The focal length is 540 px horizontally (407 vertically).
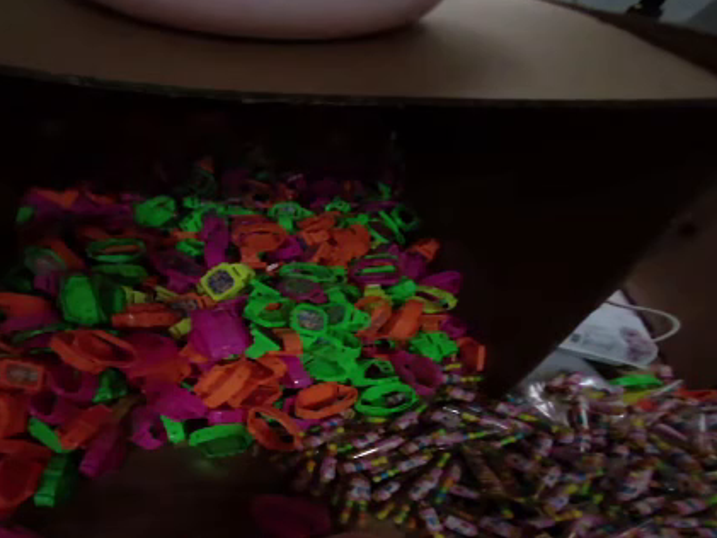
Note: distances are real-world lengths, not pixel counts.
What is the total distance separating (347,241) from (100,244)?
27.1 cm

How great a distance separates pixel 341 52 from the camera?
1.350 feet

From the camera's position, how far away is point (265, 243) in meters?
0.616

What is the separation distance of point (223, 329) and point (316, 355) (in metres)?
0.097

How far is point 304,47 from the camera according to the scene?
0.417m

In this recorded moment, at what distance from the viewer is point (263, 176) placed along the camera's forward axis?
2.650ft

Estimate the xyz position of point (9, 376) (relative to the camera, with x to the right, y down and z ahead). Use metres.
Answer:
(-0.302, 0.113, 0.404)

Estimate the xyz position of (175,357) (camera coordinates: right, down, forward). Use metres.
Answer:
(-0.156, 0.096, 0.441)

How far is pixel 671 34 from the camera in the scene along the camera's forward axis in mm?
480

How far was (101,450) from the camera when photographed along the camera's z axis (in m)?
0.376

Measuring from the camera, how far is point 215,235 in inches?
24.39

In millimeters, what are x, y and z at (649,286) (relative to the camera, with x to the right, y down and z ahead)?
(420, 51, 953)

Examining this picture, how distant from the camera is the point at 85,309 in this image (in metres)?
0.450

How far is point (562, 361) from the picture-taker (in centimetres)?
68.5
